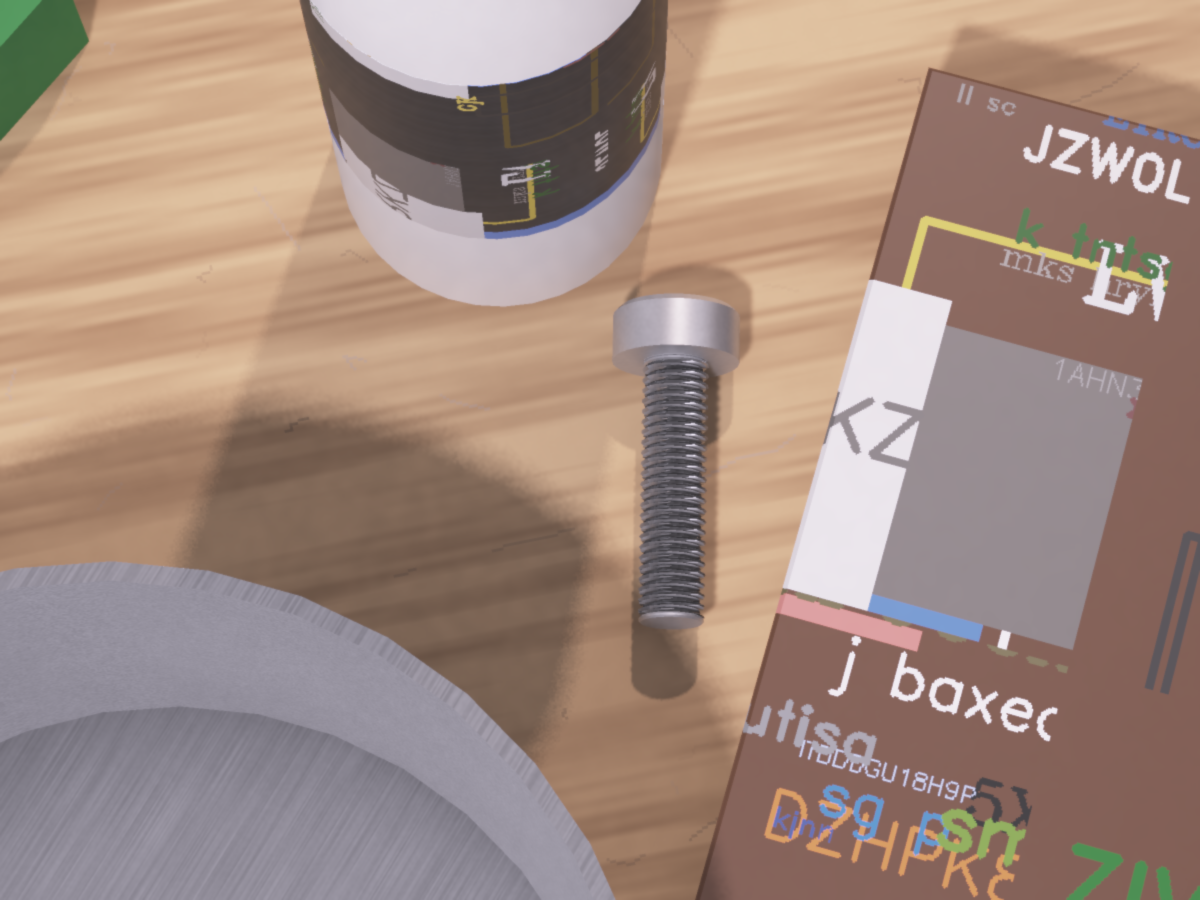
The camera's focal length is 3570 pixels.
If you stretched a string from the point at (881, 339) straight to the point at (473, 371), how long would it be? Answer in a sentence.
It's about 8.1cm.

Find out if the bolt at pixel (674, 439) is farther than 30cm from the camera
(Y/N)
Y

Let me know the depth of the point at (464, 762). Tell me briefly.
Somewhere near 57.6cm.

